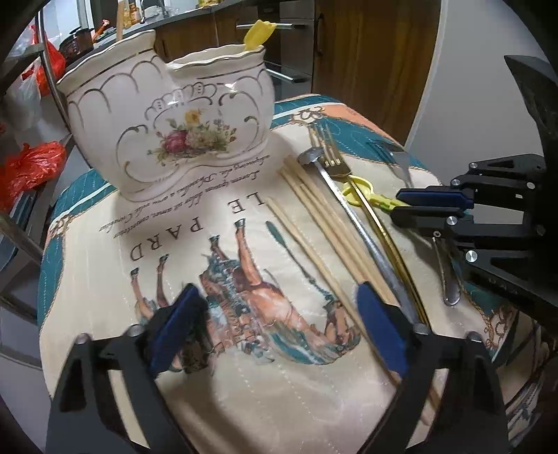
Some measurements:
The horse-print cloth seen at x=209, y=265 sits 13 centimetres from the camera.
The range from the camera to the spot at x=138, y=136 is 11 centimetres.
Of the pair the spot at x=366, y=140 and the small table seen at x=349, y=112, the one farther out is the small table seen at x=349, y=112.
